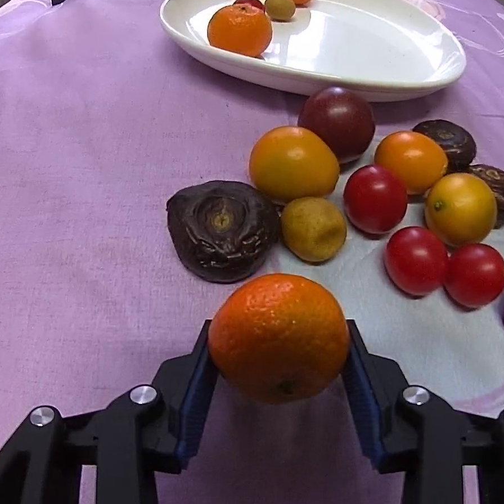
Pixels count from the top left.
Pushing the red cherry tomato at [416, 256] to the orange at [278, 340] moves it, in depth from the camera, closer
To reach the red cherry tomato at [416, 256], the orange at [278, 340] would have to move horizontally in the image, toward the right.
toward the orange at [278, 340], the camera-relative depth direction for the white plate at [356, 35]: closer
